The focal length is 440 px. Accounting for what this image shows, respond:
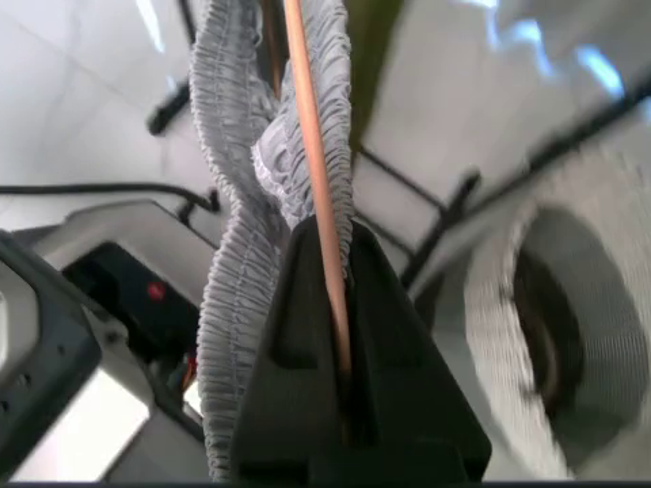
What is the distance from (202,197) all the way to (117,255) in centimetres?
33.6

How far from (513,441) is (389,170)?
26.78 inches

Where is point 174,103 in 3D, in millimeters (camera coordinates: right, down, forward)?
(-381, -354, 1075)

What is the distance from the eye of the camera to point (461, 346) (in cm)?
75.0

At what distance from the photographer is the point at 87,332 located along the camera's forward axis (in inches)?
12.88

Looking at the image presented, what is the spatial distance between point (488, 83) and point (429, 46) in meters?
0.192

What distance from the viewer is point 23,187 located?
3.296 feet

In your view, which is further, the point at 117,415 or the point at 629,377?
the point at 629,377

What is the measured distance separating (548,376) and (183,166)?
0.964 meters

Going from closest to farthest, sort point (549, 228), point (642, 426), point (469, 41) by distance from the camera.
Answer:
point (642, 426), point (549, 228), point (469, 41)

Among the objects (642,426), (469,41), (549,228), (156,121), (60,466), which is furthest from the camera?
(469,41)

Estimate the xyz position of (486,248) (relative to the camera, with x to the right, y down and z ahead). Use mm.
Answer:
(252, 8, 707)

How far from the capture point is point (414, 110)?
118.3 centimetres

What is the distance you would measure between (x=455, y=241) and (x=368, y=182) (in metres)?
0.261

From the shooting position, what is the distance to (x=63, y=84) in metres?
1.079

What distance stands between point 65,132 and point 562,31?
1.299 metres

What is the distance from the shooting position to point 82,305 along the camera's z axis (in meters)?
0.364

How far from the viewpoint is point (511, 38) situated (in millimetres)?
1246

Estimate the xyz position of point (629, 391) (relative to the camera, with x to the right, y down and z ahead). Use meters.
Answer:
(0.527, 0.256, 0.788)

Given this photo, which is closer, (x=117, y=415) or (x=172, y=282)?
(x=117, y=415)

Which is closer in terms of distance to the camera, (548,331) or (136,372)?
(136,372)

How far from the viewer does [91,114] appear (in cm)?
107.3

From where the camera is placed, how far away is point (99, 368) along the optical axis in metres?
0.300
